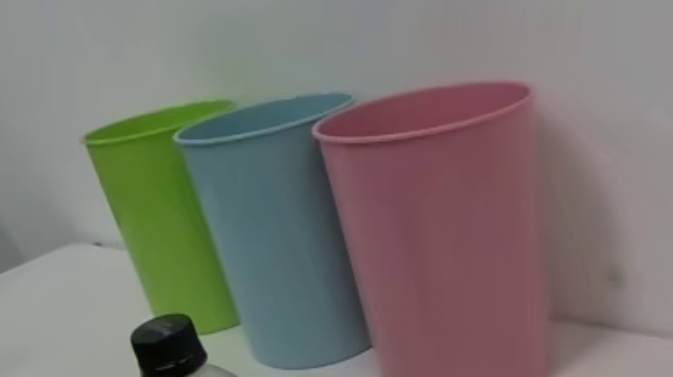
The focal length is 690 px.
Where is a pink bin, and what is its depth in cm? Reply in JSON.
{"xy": [441, 220], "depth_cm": 45.7}
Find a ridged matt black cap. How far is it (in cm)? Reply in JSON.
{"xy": [161, 348], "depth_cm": 31.6}
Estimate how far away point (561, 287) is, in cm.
61.3
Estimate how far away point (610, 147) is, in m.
0.531
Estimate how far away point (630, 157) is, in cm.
52.6
